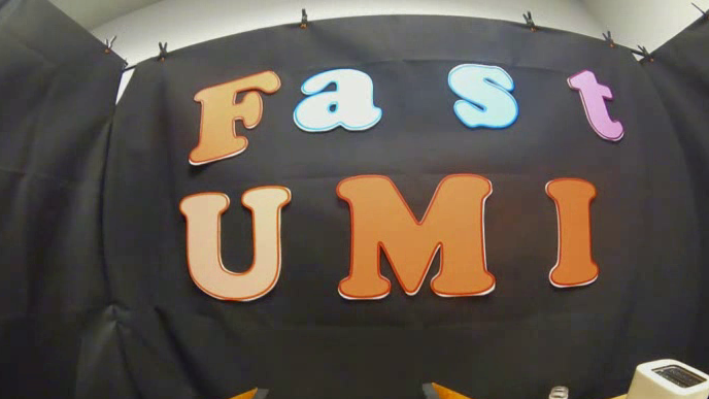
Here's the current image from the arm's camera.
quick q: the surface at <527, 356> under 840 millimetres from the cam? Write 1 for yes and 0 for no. 1
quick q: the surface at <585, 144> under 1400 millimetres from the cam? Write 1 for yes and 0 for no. 1
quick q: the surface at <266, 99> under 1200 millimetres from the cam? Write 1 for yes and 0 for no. 1
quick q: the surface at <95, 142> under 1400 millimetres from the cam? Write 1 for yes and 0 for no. 1
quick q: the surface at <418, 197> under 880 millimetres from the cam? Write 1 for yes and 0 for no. 1
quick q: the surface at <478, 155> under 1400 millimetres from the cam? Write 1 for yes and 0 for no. 1
